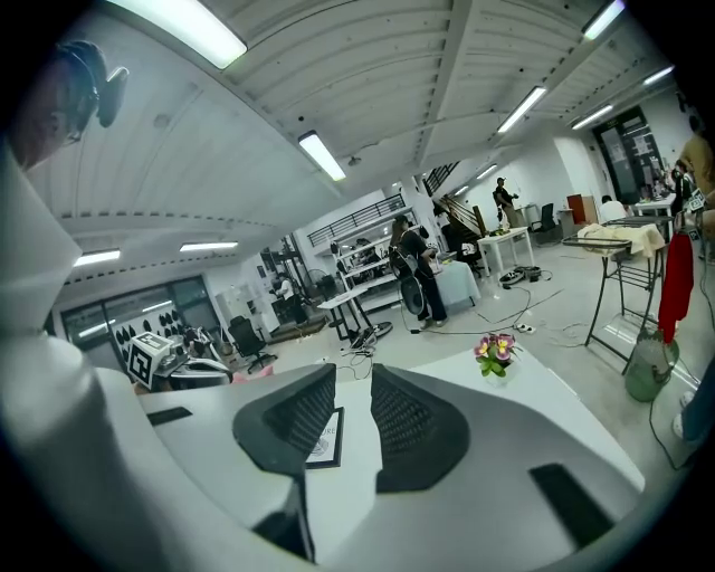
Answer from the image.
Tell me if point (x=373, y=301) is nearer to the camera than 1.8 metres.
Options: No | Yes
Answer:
No
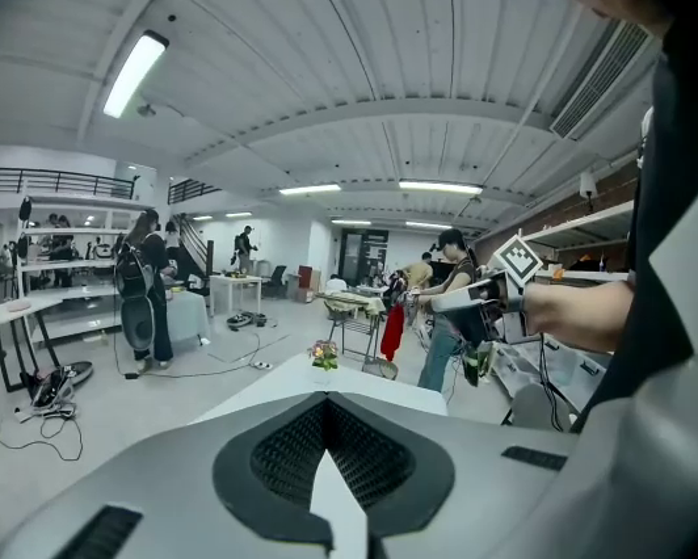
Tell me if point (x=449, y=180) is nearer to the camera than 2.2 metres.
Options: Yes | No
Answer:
No
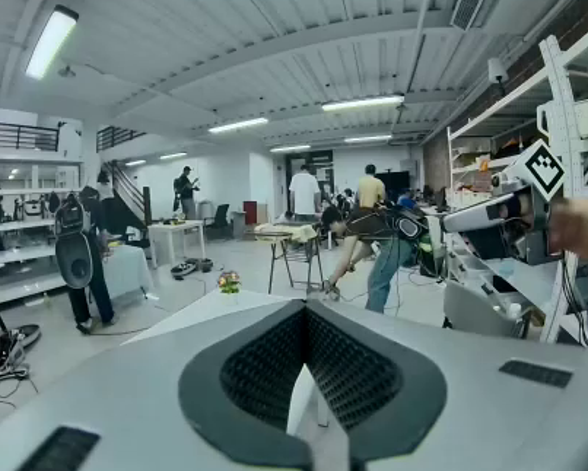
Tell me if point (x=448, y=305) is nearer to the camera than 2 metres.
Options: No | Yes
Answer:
Yes
